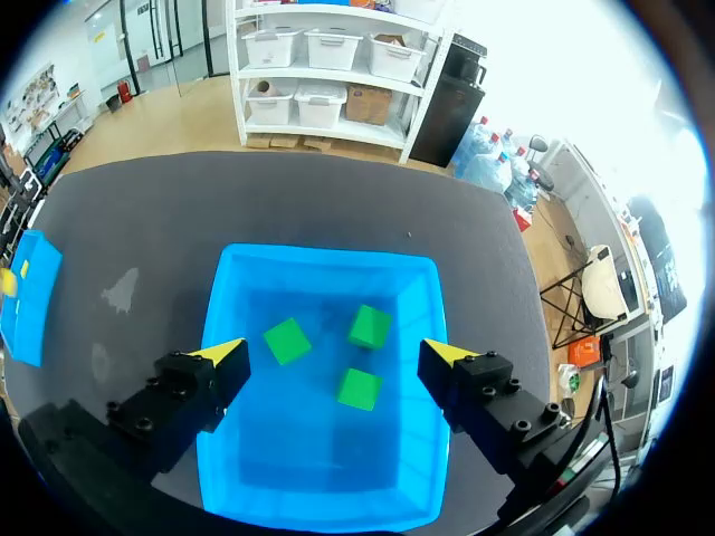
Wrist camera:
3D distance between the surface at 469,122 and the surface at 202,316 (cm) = 161.4
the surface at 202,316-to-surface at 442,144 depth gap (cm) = 111.7
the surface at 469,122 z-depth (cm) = 113.8
